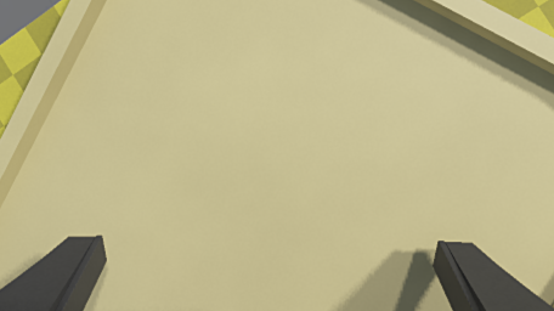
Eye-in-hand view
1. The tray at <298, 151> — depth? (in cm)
13.8cm
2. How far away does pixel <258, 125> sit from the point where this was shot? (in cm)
13.8cm
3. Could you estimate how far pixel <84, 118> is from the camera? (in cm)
14.3cm
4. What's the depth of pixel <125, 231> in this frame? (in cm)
14.5cm
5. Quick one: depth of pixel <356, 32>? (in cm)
13.3cm
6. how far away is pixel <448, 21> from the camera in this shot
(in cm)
13.1cm
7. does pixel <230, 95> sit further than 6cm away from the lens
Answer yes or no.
yes
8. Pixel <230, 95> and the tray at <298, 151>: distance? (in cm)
2.6cm
